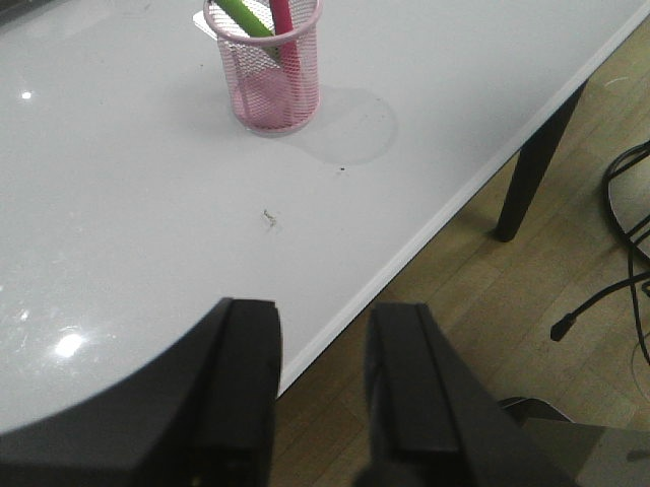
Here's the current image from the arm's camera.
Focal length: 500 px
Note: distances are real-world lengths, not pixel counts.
As the crow flies, the spot at pixel (193, 401) to the spot at pixel (493, 322) is 115 cm.
The estimated distance from the spot at pixel (78, 93) to the spot at pixel (472, 348) is 94 cm.
The estimated depth of the spot at pixel (472, 348) from the camera is 111 cm.
The image puts the spot at pixel (319, 126) at a depth of 44 cm.
The spot at pixel (618, 196) sits 132 cm from the camera.
Between the spot at pixel (169, 210) and the spot at pixel (193, 401), the nearer to the camera turns out to be the spot at pixel (193, 401).
